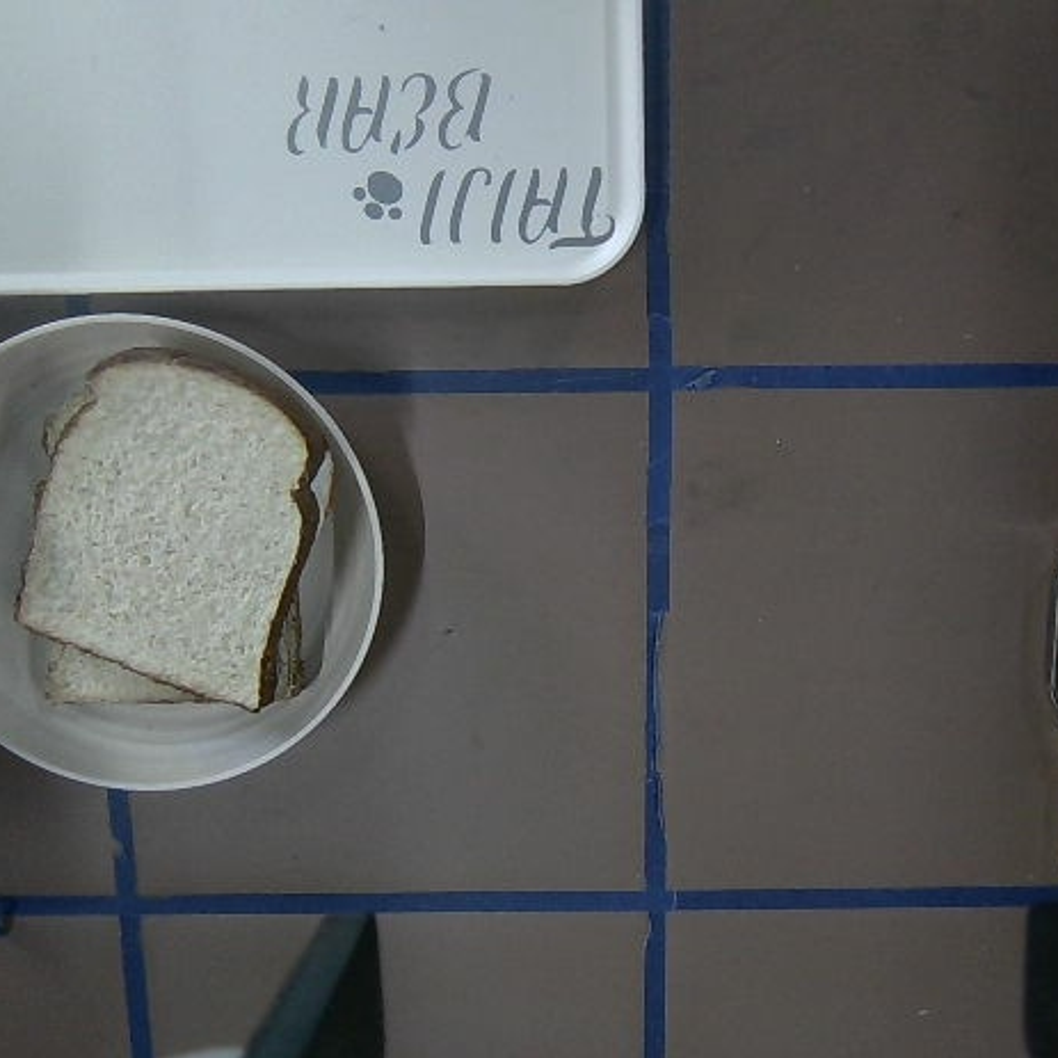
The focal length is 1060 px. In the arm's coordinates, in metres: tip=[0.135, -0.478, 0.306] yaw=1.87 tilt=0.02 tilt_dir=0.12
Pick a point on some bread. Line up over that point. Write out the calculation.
Bread: pixel (179, 513)
Going straight down, the gripper lands at: (648, 603)
Offset right in the image ≈ -0.191 m
Offset up in the image ≈ 0.046 m
Image right, in the arm's axes = (cos(yaw), sin(yaw)) = (cos(1.87), sin(1.87)) = (-0.295, 0.956)
Image up, in the arm's axes = (-sin(yaw), cos(yaw)) = (-0.956, -0.295)
Move = offset right · image right + offset up · image up = -0.191 · (-0.295, 0.956) + 0.046 · (-0.956, -0.295) = (0.012, -0.196) m
Goal = tip + move = (0.135, -0.478) + (0.012, -0.196) = (0.147, -0.674) m
Distance to move = √(0.012² + (-0.196)²) = 0.196 m
Lined up before the move (within 0.02 m)? 0.196 ≥ 0.02, so no
